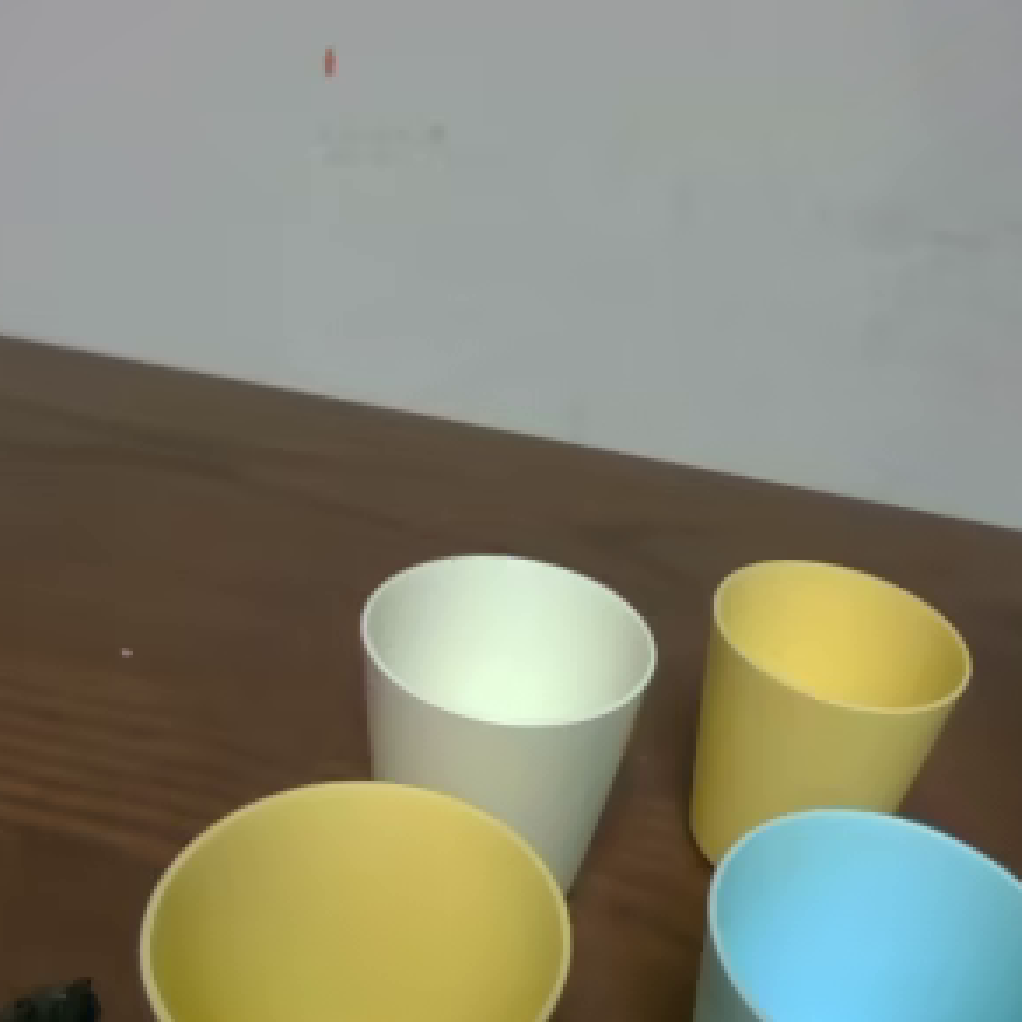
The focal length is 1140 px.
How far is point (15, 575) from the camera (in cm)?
42.6
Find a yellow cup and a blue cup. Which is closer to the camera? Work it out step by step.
Yellow cup: at (834, 659), depth ≈ 35.9 cm
Blue cup: at (894, 999), depth ≈ 27.1 cm
Compare the depths: 27.1 < 35.9
Closer: blue cup
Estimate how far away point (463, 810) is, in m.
0.24
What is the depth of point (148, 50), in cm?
51.9
